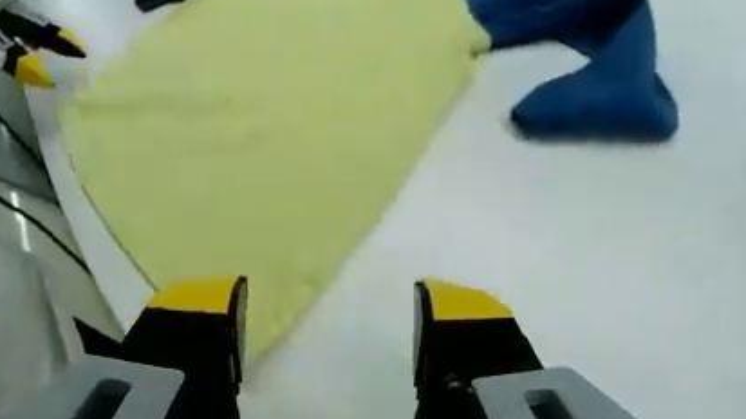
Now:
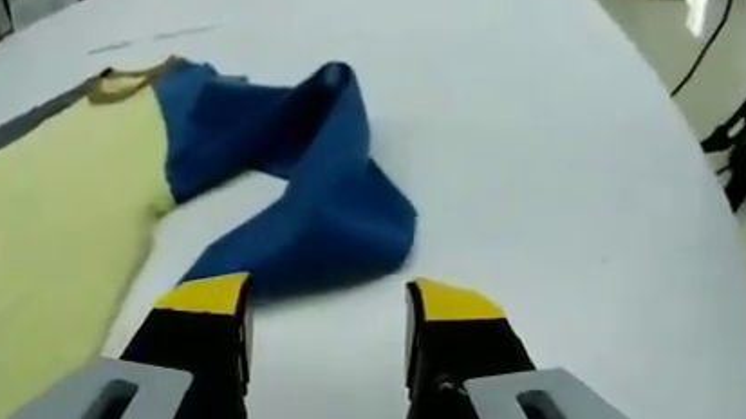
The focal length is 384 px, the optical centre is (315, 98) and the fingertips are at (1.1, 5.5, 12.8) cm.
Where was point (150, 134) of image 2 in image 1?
out of view
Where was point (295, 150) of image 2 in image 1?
[598, 36]
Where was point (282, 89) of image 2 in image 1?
out of view
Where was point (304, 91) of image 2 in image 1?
out of view
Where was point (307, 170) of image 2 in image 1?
[611, 53]
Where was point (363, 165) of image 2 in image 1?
[652, 62]
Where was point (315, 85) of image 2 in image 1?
out of view
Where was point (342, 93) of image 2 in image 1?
[641, 3]
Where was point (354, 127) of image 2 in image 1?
[649, 32]
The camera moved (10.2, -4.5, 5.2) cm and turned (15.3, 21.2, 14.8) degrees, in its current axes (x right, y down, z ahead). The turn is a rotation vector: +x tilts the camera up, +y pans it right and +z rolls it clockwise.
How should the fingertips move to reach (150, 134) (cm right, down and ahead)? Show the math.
Match in image 1: out of view, so can't triangulate
Depth ≈ 27.5 cm
Right of the camera ≈ -12.6 cm
Down from the camera ≈ 2.7 cm
From the fingertips = (right, down, depth) - fingertips = (-12.6, 2.7, 27.5) - (1.1, 5.5, 12.8) = (-13.7, -2.8, 14.7) cm
If I closed now, would that point be between the fingertips? no
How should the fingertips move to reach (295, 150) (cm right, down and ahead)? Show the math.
Match in image 1: (598, 36)
Lens distortion: too large to triangulate
Depth ≈ 22.1 cm
Right of the camera = (x - centre x) × depth / focal length = (295 - 315) × 22.1 / 384 = -1.2 cm
Down from the camera = (y - centre y) × depth / focal length = (150 - 98) × 22.1 / 384 = 3.0 cm
From the fingertips = (right, down, depth) - fingertips = (-1.2, 3.0, 22.1) - (1.1, 5.5, 12.8) = (-2.3, -2.5, 9.3) cm
If I closed now, would that point be between the fingertips? no
